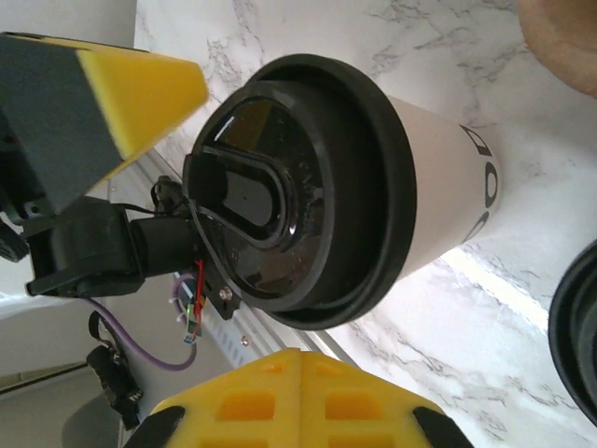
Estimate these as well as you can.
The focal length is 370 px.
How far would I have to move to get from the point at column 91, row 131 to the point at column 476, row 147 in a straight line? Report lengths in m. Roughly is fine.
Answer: 0.15 m
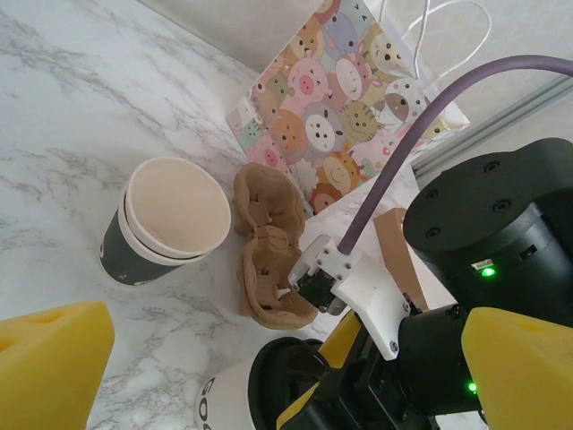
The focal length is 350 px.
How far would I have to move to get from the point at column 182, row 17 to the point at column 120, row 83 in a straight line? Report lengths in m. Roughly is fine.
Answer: 0.23 m
